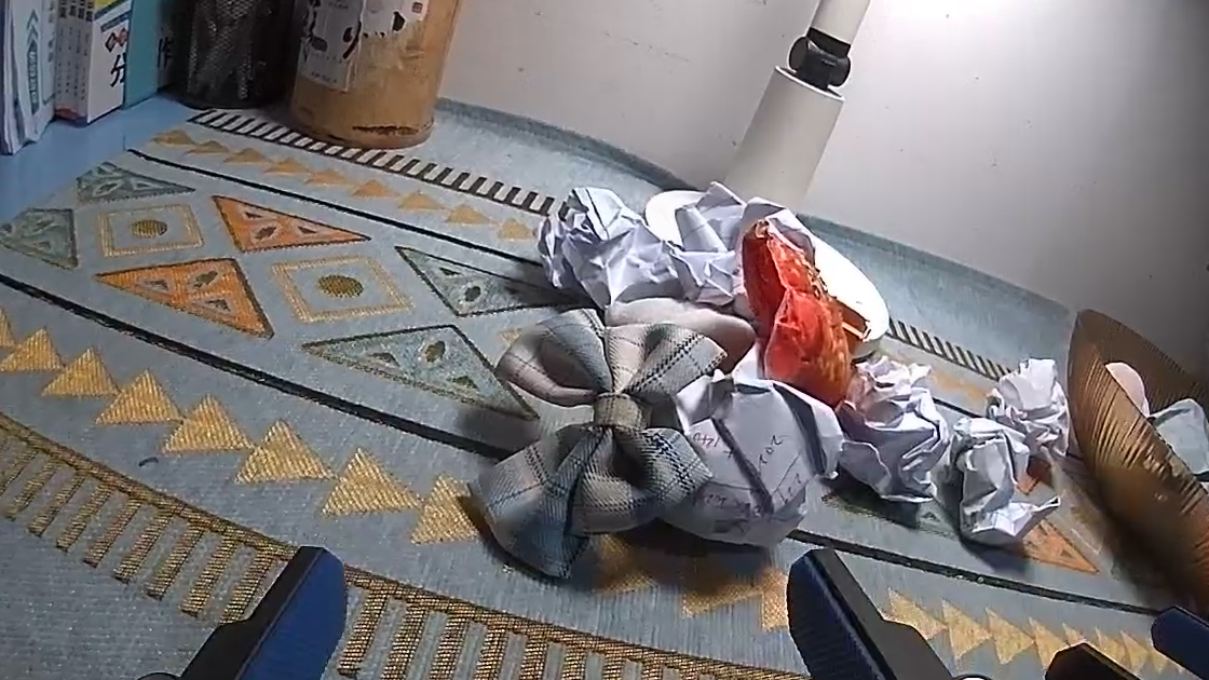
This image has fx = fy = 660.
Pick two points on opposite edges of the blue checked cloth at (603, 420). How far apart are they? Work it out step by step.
Actual size ≈ 6.8 cm
Edge pixels: (580, 551), (621, 326)
Size in pixels = √((621 - 580)² + (551 - 326)²) = 229 px
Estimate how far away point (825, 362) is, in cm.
21.0
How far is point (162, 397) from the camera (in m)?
0.184
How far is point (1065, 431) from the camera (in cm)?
28.6
